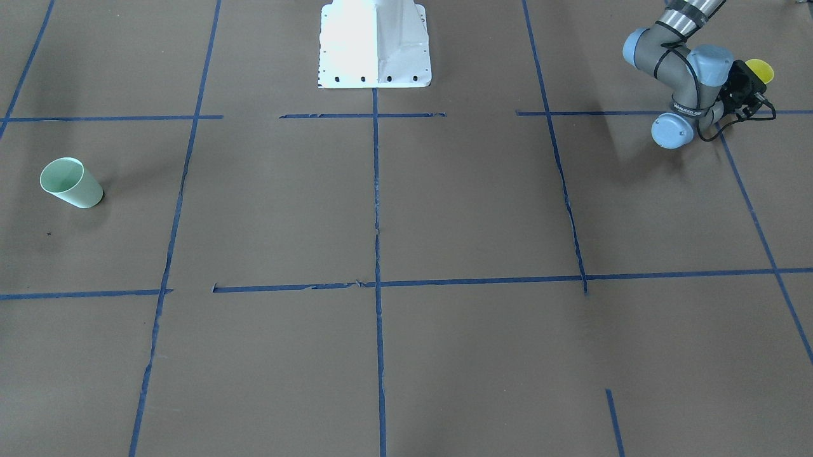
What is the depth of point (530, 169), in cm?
96.0
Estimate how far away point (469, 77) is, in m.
1.06
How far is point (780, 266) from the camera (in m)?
0.89
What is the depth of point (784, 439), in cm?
75.2
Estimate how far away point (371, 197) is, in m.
0.92
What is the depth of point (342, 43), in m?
1.05
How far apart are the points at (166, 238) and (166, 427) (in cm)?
34.1
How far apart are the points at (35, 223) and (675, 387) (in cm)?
123.7
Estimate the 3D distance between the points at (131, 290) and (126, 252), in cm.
8.1
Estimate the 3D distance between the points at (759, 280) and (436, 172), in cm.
68.4
